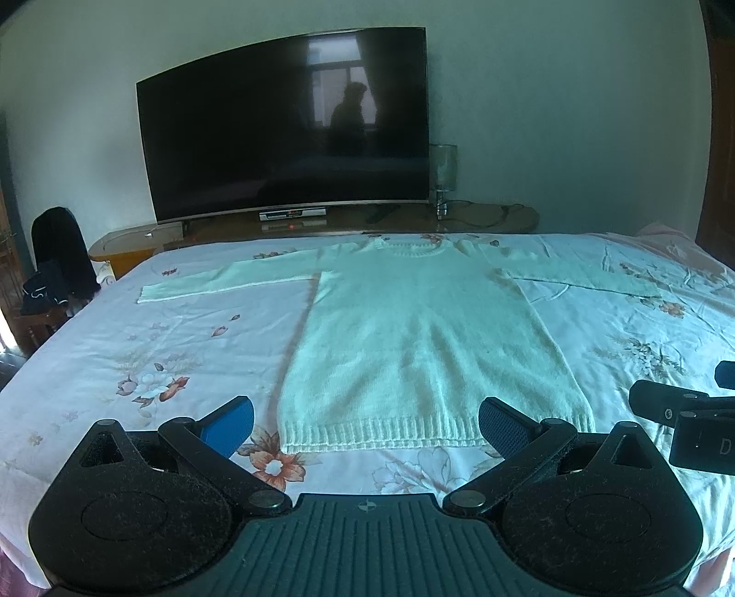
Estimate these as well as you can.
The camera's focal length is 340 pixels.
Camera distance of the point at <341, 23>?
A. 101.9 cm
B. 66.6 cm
A.
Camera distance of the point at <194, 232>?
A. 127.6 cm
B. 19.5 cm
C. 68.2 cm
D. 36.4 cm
A.
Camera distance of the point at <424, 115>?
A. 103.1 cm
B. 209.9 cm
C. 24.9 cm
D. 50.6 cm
A.
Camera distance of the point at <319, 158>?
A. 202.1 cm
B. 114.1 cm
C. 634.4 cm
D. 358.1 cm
B.
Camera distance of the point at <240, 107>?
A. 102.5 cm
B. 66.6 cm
A.
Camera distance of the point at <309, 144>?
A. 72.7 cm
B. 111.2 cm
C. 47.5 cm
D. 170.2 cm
B.
